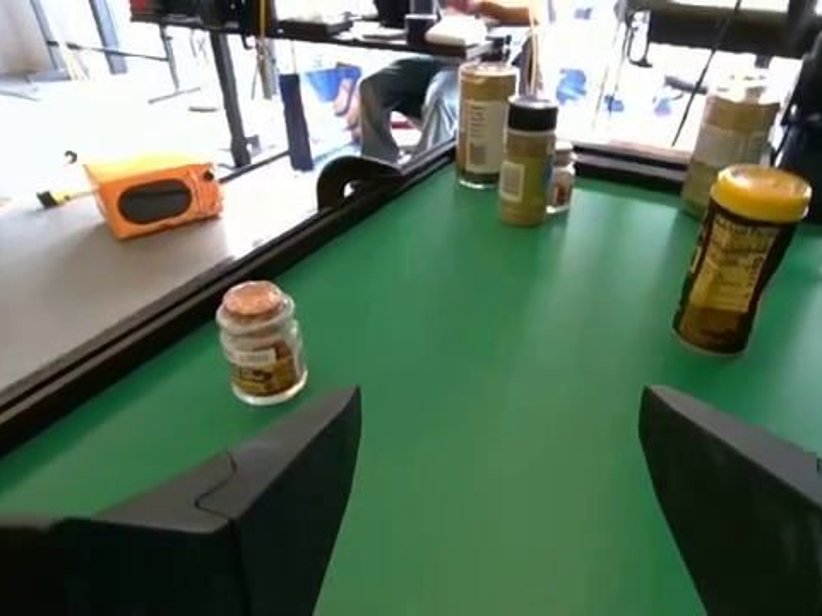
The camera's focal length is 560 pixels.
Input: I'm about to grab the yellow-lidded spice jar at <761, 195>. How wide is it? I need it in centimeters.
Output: A grasp on the yellow-lidded spice jar at <761, 195> requires a jaw opening of about 4.6 centimeters.
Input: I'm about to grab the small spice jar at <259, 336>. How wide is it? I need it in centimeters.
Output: A grasp on the small spice jar at <259, 336> requires a jaw opening of about 3.9 centimeters.
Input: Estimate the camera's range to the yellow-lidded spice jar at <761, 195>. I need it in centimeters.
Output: The yellow-lidded spice jar at <761, 195> is at a depth of 29.3 centimeters.
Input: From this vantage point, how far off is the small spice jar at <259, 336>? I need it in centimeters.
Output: The range from the camera to the small spice jar at <259, 336> is 28.1 centimeters.
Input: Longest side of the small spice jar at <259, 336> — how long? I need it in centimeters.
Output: Physically, the small spice jar at <259, 336> is about 6.5 centimeters in length.
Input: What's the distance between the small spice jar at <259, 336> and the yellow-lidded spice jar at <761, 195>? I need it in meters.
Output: Taking depth into account, the small spice jar at <259, 336> and the yellow-lidded spice jar at <761, 195> are 0.272 meters apart.
